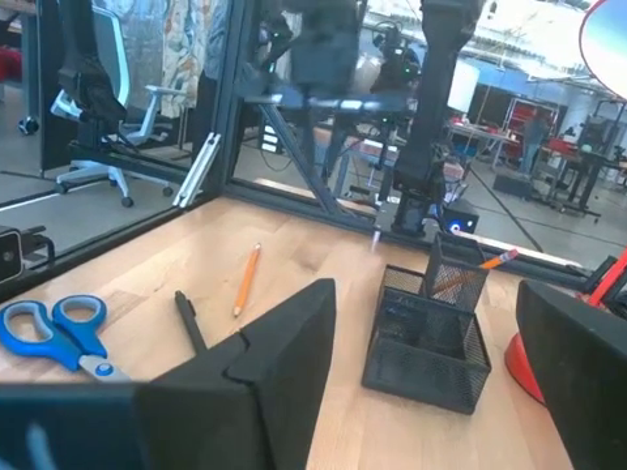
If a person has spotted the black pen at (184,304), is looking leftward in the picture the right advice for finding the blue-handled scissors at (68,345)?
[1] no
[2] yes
[2] yes
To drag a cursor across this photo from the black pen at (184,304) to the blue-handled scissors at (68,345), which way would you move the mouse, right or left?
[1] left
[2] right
[1] left
